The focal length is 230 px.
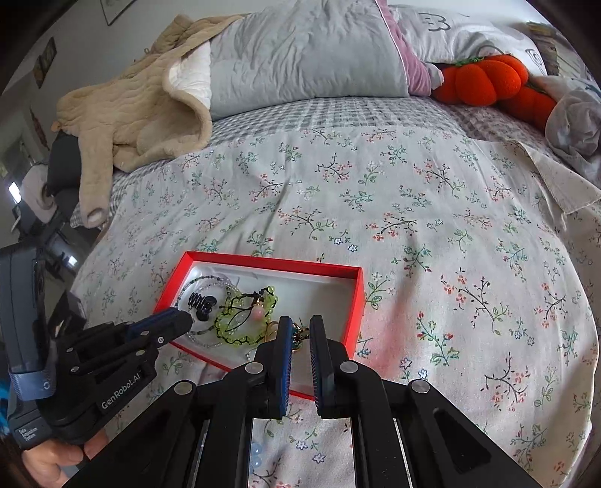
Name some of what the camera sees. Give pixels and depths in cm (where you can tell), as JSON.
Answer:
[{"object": "beige blanket", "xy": [143, 109], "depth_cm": 60.1}, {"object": "small gold earring", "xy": [299, 336]}, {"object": "orange plush pumpkin", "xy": [485, 81]}]

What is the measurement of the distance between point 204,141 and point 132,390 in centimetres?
49.6

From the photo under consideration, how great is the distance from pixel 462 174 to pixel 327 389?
1.157 feet

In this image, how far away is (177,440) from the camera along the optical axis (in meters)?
0.044

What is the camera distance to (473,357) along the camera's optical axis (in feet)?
0.476

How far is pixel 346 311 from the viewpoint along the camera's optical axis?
0.155 metres

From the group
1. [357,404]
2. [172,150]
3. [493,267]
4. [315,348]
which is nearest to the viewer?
[357,404]

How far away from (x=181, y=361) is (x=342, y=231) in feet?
0.748

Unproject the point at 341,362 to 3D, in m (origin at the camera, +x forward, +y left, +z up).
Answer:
(0.085, -0.016, -0.039)

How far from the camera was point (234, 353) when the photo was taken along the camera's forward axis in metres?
0.166

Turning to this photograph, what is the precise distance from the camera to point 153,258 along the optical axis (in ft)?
1.043

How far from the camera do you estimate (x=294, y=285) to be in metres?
0.183

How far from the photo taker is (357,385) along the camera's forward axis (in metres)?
0.070

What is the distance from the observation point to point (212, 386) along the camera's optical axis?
0.239 feet

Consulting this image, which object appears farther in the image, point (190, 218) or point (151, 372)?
point (190, 218)

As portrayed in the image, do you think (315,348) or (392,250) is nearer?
(315,348)

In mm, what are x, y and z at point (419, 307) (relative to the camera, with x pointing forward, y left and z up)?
(183, -104, -38)

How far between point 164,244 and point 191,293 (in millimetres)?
172
